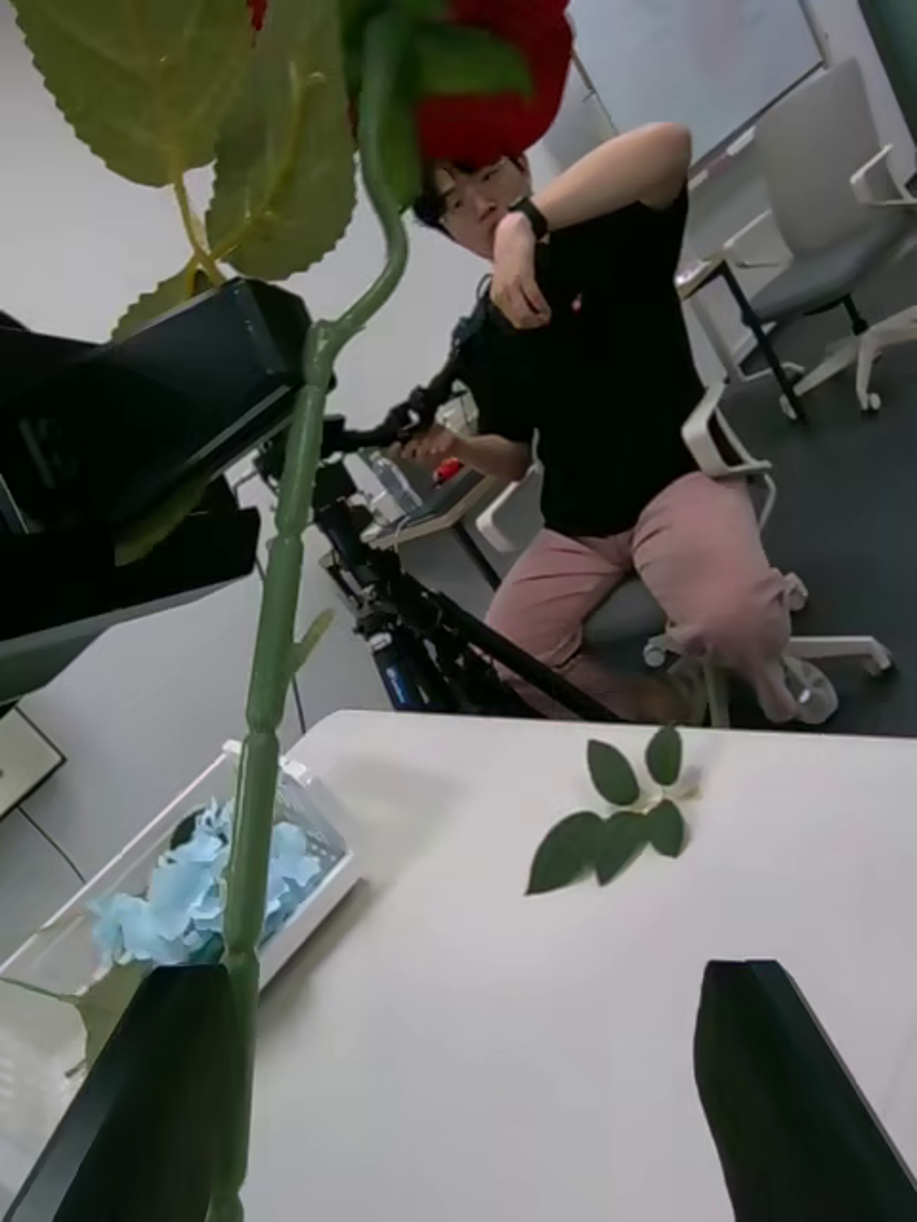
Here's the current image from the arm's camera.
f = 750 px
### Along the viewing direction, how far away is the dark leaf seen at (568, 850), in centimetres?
53.3 cm

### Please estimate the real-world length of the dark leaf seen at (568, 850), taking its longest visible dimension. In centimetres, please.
7.4 cm

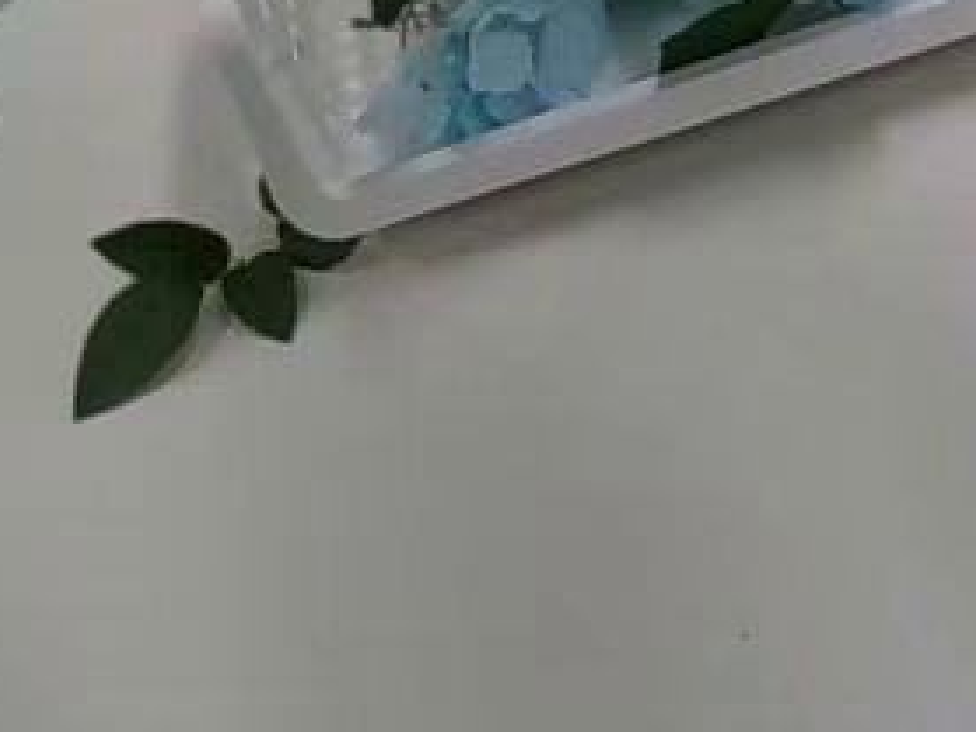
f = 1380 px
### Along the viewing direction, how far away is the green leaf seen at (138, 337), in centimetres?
57.6 cm

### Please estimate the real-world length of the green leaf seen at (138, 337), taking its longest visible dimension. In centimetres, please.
6.5 cm

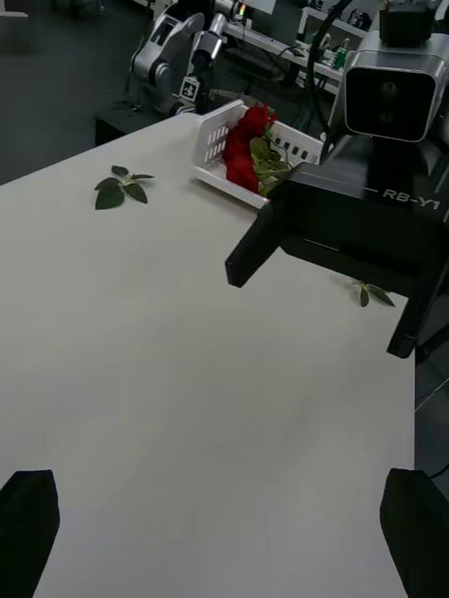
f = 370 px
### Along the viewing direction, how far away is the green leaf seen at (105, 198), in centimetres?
64.4 cm

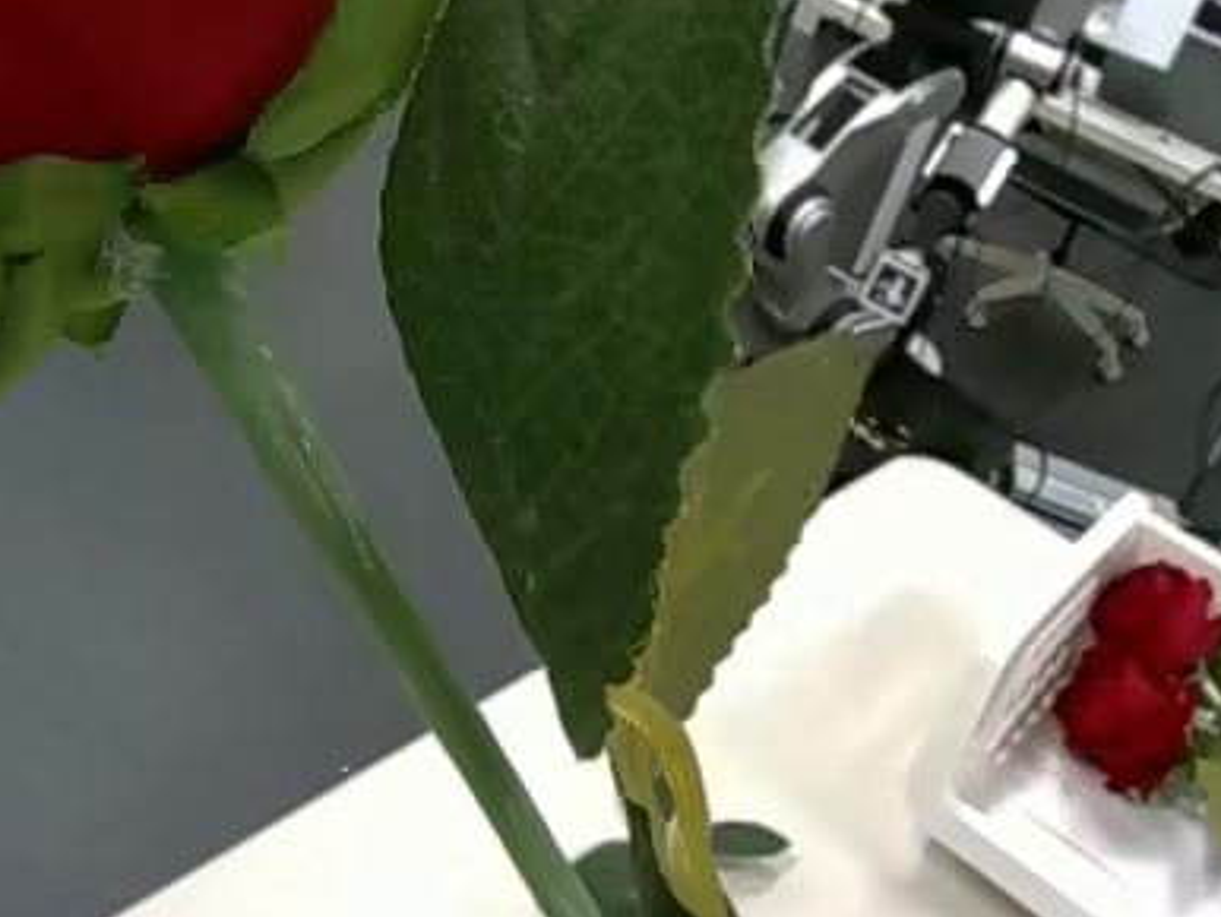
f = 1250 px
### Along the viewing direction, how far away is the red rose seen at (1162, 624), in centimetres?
71.7 cm

